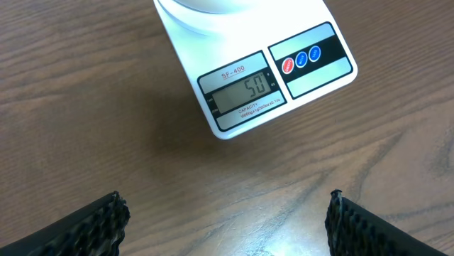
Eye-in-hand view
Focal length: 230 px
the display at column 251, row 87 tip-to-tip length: 5.1 centimeters
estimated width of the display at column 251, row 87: 2.0 centimeters
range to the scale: 21.6 centimeters
